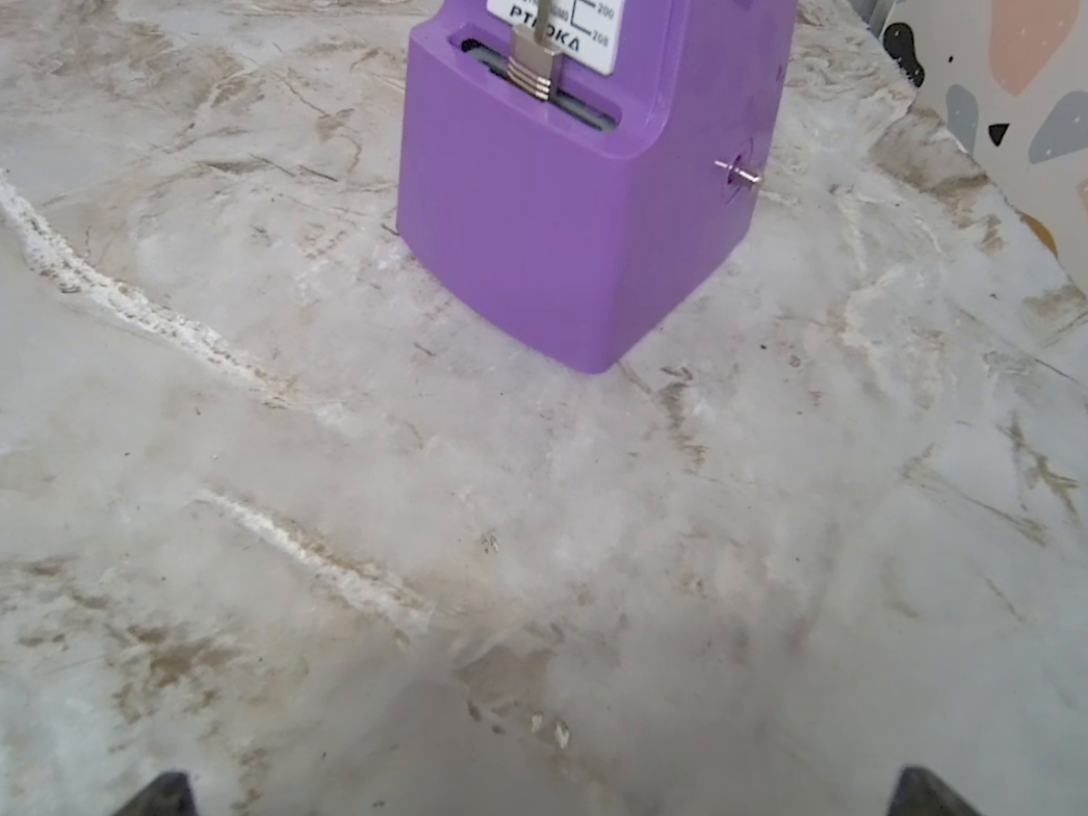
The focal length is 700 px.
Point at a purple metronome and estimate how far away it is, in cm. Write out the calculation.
Pixel: (535, 202)
Opposite edges: (409, 38), (781, 92)
Size in pixels = sqrt((781 - 409)^2 + (92 - 38)^2) = 376 px
Real size: about 10.7 cm
Depth = focal length * real size / size in pixels = 700 * 10.7 / 376 = 19.9 cm
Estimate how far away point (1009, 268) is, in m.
0.263
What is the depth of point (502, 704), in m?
0.155
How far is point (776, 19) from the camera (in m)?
0.188
